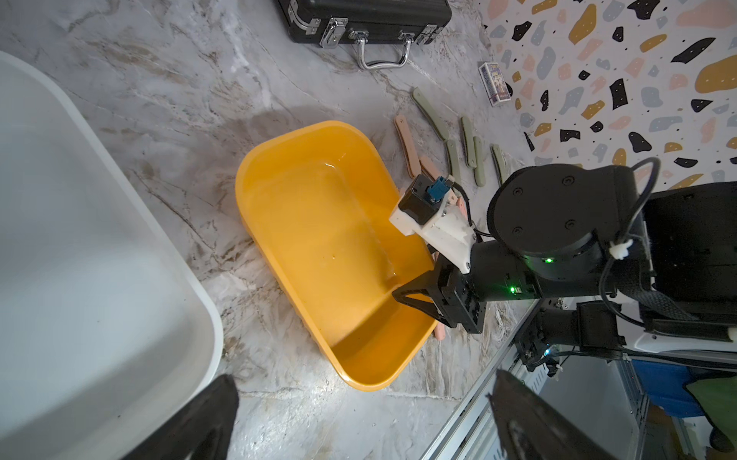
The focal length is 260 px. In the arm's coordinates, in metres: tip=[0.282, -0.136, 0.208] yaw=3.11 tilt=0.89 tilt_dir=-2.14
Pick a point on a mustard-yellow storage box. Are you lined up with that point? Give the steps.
Mustard-yellow storage box: at (319, 223)
Spot straight below the gripper: (259, 339)
Offset right in the image ≈ 0.053 m
Offset up in the image ≈ 0.120 m
Image right, in the arm's axes = (cos(yaw), sin(yaw)) = (cos(3.11), sin(3.11)) = (-1.000, 0.032)
Image up, in the arm's axes = (-sin(yaw), cos(yaw)) = (-0.032, -1.000)
Move = offset right · image right + offset up · image up = 0.053 · (-1.000, 0.032) + 0.120 · (-0.032, -1.000) = (-0.057, -0.118) m
Target = tip + move = (0.282, -0.136) + (-0.057, -0.118) = (0.225, -0.254) m
Distance to move = √((-0.057)² + (-0.118)²) = 0.131 m
Lined up (within 0.02 m)? 0.131 ≥ 0.02, so no
